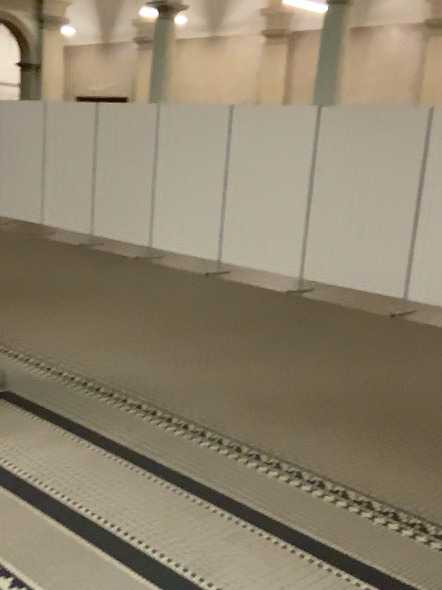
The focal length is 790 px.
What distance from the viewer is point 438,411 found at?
4681mm

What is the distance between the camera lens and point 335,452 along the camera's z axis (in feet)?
13.1

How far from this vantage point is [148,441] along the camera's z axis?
392 cm

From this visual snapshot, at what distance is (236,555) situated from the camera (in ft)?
9.42

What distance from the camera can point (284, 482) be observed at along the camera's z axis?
11.8 ft

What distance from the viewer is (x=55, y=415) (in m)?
4.14

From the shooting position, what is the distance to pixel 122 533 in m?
2.94

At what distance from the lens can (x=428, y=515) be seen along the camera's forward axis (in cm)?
334

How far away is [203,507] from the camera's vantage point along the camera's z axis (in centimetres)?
324
